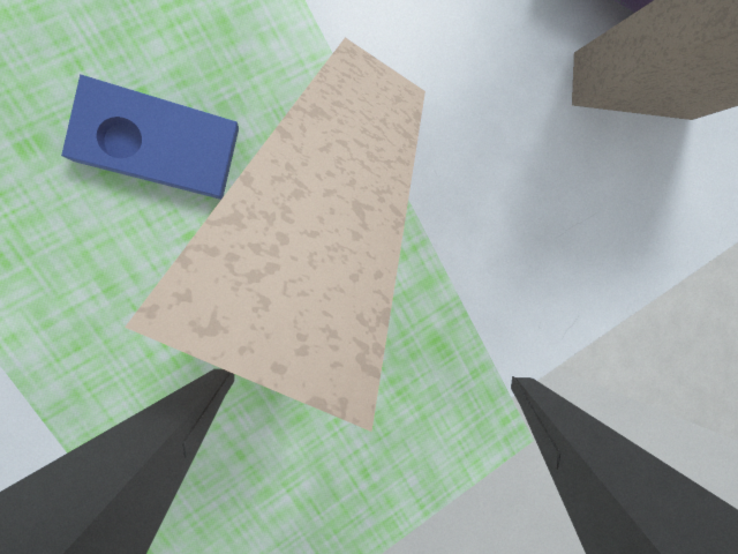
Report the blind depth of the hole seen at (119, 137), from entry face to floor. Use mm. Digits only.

9

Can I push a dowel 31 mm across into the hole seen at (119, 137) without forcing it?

nope

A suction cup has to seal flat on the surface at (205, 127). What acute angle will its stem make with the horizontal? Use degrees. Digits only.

90

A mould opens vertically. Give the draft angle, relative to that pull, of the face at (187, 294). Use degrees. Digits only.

45

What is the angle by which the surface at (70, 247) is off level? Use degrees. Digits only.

0

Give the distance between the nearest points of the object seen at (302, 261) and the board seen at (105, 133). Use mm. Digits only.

15

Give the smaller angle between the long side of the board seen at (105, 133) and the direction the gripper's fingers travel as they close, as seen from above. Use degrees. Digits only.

12

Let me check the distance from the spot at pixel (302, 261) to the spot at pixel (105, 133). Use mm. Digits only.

144

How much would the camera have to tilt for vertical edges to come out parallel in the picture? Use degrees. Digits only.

76

